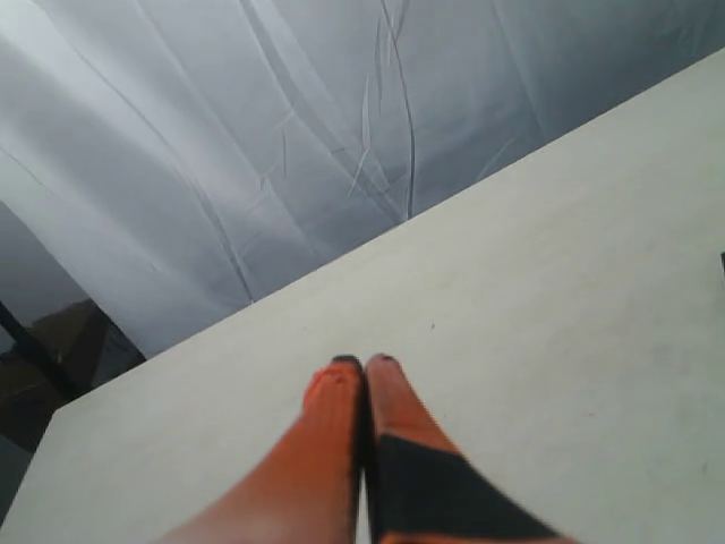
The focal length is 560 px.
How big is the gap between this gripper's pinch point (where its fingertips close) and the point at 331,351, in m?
0.462

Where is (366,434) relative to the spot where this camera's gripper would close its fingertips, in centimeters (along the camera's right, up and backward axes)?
(-0.1, -0.2, 1.7)

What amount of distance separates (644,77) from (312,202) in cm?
54.1

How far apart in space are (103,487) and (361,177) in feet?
1.697

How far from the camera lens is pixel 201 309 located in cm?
85.7

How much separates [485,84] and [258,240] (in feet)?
1.341

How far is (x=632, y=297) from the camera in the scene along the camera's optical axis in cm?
45.1

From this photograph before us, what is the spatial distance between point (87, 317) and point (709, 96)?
0.968 m

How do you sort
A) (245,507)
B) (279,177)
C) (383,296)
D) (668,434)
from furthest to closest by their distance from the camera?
(279,177) → (383,296) → (668,434) → (245,507)

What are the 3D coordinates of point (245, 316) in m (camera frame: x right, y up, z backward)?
(-0.150, -0.091, -0.723)

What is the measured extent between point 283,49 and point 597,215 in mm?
450

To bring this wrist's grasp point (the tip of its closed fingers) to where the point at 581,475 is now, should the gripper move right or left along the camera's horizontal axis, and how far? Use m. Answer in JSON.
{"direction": "right", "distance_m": 0.135}

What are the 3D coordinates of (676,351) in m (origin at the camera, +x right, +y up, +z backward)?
(0.219, -0.073, -0.391)

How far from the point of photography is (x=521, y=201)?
65.2 centimetres

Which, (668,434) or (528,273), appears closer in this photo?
(668,434)

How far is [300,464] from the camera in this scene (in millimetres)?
76

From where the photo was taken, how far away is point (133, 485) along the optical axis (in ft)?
1.778

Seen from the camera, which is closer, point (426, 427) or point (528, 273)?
point (426, 427)

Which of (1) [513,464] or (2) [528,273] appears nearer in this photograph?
(1) [513,464]

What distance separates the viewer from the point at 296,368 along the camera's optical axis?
1.896 ft

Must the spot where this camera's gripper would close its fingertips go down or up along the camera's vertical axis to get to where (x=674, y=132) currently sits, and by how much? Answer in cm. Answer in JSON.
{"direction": "up", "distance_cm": 16.0}

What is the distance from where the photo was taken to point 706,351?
38.1cm

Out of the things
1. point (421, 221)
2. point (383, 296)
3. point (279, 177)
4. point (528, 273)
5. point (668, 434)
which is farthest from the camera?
point (279, 177)

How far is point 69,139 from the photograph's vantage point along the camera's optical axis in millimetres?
729

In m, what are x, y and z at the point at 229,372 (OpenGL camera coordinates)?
(-0.148, -0.141, -0.629)

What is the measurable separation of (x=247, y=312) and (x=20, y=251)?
0.433 m

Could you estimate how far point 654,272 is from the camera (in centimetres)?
46.4
